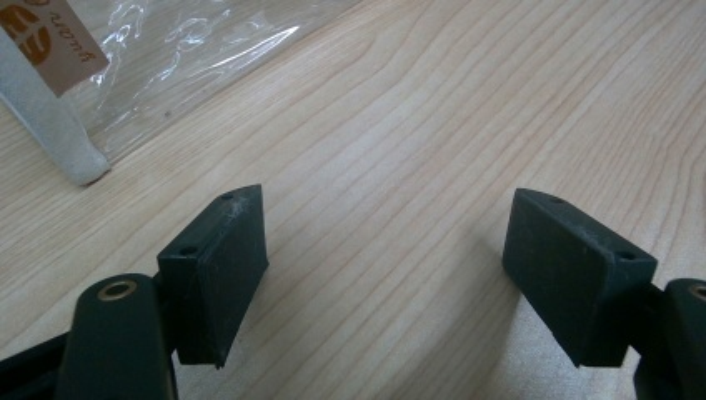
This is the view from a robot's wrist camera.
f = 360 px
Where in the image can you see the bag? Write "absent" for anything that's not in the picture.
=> (169, 50)
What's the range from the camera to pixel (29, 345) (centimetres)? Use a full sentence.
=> The distance from the camera to pixel (29, 345) is 9.5 centimetres.
